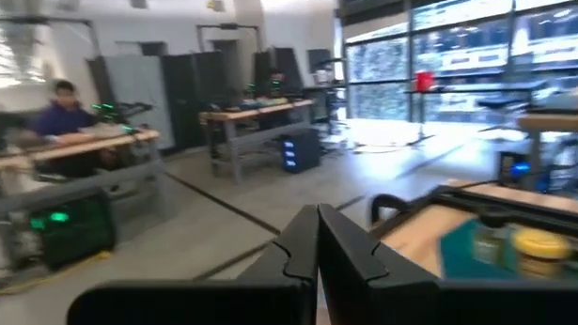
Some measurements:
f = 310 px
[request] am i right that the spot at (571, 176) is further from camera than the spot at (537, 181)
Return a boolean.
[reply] True
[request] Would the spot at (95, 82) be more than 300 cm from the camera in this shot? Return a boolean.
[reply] True
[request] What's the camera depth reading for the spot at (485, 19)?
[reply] About 401 cm
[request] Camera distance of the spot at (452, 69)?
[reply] About 439 cm
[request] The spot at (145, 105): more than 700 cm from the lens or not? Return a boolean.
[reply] False
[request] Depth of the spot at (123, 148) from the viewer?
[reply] About 290 cm
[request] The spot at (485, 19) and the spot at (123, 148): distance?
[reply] About 470 cm
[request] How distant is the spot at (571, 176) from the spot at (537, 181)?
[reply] About 104 cm
